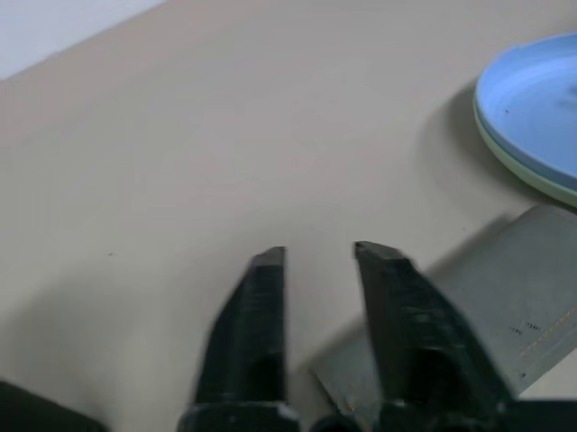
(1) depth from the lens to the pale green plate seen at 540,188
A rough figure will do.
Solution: Approximately 21 centimetres.
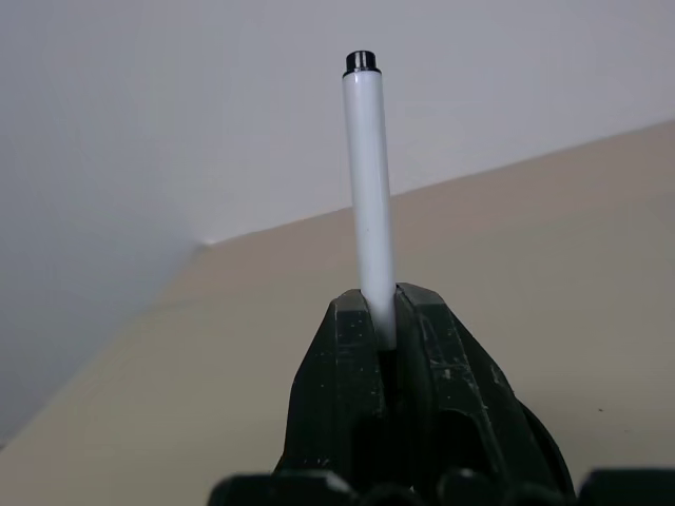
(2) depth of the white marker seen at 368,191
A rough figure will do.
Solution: Approximately 9 centimetres.
